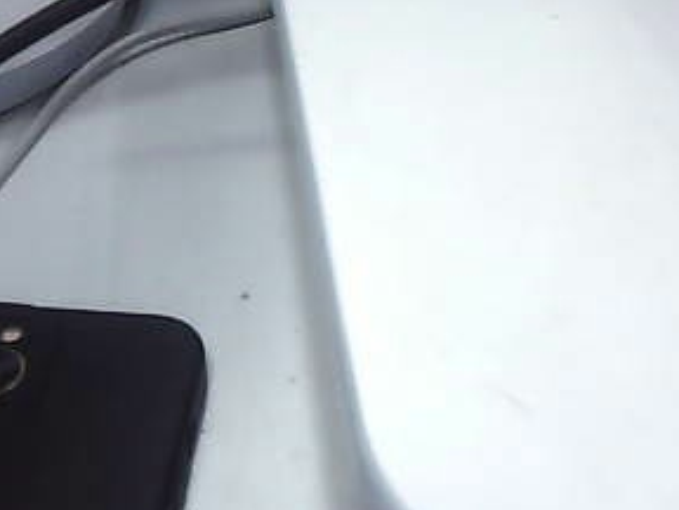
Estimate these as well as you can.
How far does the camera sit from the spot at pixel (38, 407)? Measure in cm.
I'd say 25.0 cm.

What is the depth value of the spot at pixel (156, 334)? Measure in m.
About 0.265 m.

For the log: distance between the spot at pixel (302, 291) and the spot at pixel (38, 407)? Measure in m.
It comes to 0.075 m.

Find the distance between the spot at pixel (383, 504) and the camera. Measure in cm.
The spot at pixel (383, 504) sits about 18.9 cm away.

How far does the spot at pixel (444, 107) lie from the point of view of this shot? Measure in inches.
10.7 in from the camera.

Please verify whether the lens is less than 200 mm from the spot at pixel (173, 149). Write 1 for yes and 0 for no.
0

